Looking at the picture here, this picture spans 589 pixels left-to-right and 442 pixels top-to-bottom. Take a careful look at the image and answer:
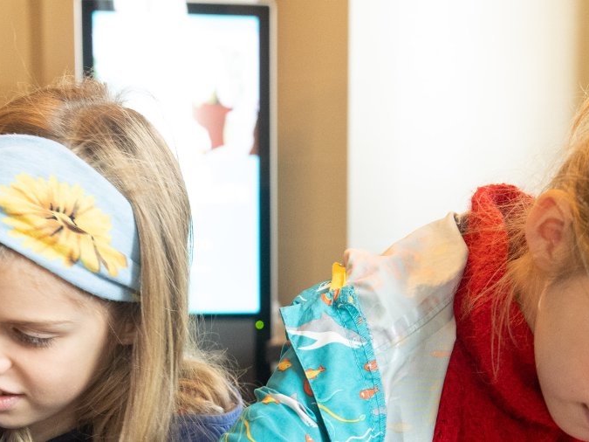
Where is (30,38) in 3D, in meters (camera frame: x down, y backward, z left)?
(-0.53, -2.49, 0.77)

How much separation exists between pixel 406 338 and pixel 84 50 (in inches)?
58.1

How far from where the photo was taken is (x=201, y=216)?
86.4 inches

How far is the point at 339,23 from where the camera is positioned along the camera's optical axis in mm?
2216

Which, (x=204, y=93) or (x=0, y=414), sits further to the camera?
(x=204, y=93)

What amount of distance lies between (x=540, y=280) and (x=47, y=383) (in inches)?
19.4

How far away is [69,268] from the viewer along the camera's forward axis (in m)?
0.85

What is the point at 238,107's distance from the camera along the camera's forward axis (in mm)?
2175

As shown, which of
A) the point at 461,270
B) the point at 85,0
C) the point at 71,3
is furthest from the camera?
the point at 71,3

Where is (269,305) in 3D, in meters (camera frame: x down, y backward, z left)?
(0.21, -2.23, 0.07)

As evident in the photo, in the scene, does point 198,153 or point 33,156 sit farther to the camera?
point 198,153

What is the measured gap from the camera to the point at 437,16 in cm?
225

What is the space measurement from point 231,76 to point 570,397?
1557 millimetres

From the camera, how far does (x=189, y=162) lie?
2.17 metres

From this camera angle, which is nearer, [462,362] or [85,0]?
[462,362]

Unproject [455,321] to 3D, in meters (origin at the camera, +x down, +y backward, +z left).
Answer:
(0.10, -0.85, -0.15)

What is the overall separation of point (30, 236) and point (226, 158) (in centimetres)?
136

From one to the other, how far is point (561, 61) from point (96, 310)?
5.89 ft

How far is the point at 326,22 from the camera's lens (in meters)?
2.28

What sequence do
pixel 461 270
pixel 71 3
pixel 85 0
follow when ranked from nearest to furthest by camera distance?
pixel 461 270
pixel 85 0
pixel 71 3

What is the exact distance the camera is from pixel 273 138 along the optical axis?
2181 millimetres

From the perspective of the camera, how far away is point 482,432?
2.76 ft

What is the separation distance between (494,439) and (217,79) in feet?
4.87
